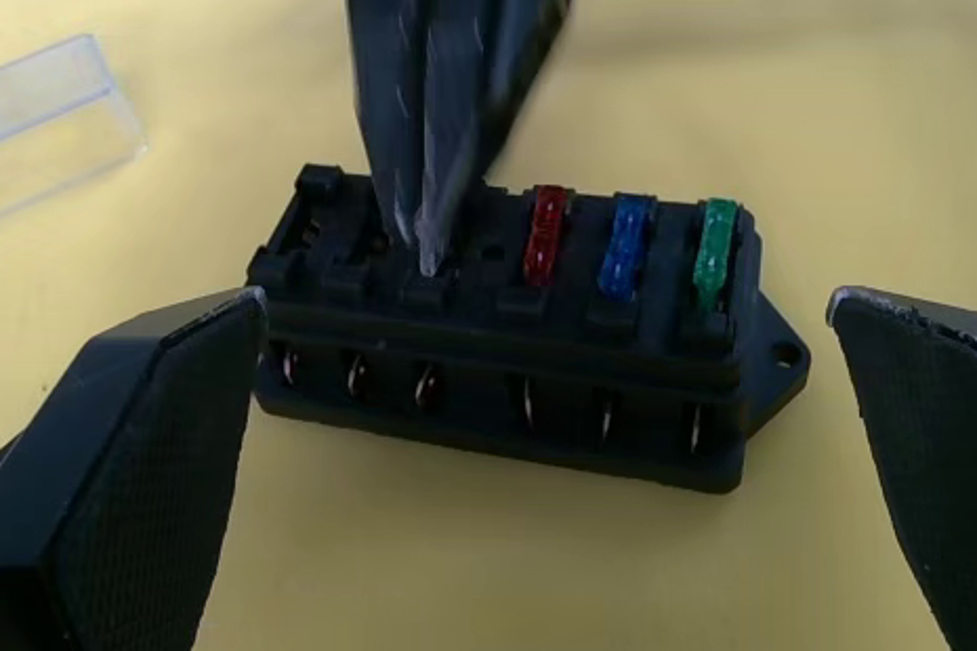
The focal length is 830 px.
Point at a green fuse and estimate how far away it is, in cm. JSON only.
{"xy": [713, 255], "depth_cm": 13.3}
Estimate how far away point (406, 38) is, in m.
0.13
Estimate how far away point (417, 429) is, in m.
0.15
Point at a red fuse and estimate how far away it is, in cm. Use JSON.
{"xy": [545, 232], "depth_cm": 14.1}
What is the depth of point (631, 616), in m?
0.13
